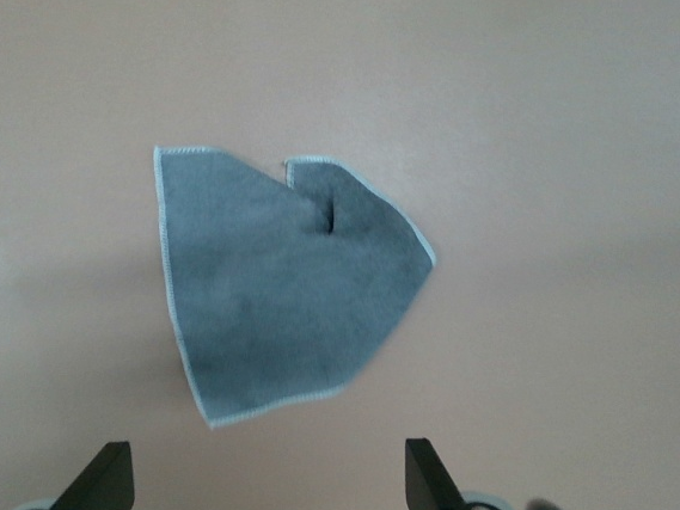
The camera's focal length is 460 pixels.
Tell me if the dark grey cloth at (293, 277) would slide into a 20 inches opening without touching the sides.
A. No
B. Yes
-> B
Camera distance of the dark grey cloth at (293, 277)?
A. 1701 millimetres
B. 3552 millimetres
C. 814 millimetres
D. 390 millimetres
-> D
